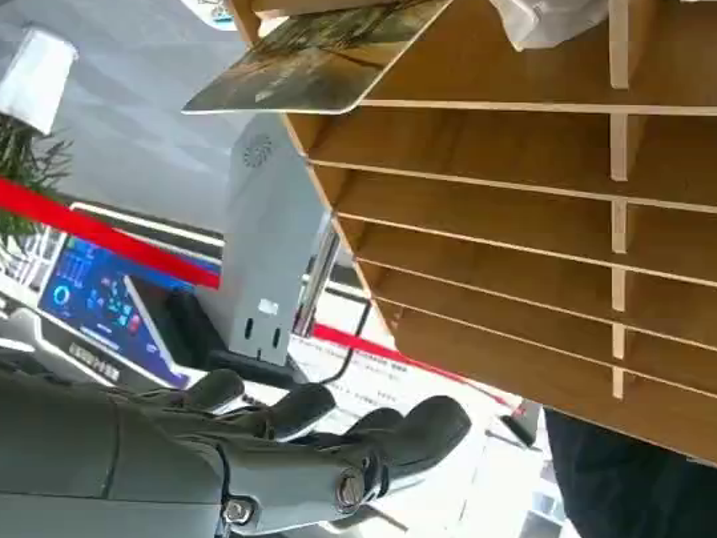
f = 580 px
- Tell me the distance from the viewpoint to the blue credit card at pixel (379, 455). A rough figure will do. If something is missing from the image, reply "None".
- None
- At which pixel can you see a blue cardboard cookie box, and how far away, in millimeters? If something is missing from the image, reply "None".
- None
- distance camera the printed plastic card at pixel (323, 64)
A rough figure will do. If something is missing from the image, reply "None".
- Around 126 mm.
